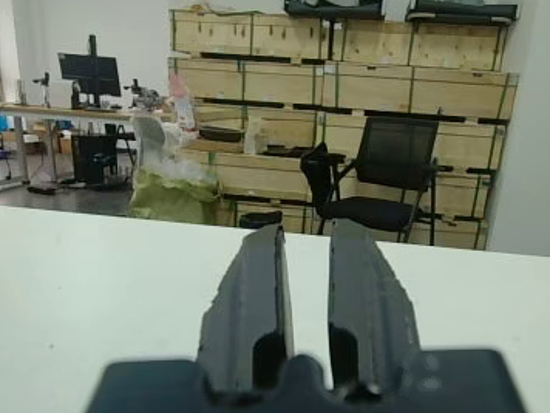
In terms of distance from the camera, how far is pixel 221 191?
9.217ft

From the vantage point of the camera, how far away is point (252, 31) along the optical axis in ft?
9.457

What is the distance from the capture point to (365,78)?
2.697 m

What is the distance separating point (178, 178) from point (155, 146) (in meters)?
0.223

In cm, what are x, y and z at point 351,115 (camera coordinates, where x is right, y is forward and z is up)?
(45.3, 273.2, 53.3)

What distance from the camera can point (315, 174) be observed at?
242.8cm

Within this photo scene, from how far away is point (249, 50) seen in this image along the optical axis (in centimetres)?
290.3

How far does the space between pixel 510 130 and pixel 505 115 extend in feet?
0.433

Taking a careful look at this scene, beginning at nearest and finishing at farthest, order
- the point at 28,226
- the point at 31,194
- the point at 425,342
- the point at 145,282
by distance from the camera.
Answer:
the point at 425,342, the point at 145,282, the point at 28,226, the point at 31,194

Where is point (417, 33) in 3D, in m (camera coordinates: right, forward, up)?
(0.805, 2.623, 0.967)

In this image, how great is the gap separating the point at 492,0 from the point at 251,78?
58.15 inches

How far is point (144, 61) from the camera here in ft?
14.849

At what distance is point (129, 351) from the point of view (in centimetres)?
34.1

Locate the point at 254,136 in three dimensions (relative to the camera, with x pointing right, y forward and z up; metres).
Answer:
(-0.124, 2.920, 0.426)

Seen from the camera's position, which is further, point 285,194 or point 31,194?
point 31,194

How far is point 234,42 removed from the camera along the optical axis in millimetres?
2927

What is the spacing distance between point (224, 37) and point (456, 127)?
1489mm

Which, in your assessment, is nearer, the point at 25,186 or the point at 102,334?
the point at 102,334

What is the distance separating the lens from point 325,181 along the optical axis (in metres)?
2.456

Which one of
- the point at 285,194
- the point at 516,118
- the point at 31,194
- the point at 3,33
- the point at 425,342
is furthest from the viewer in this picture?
the point at 3,33

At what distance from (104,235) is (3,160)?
457.9 centimetres

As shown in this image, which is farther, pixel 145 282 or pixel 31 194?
pixel 31 194

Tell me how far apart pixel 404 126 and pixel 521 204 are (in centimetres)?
79.2
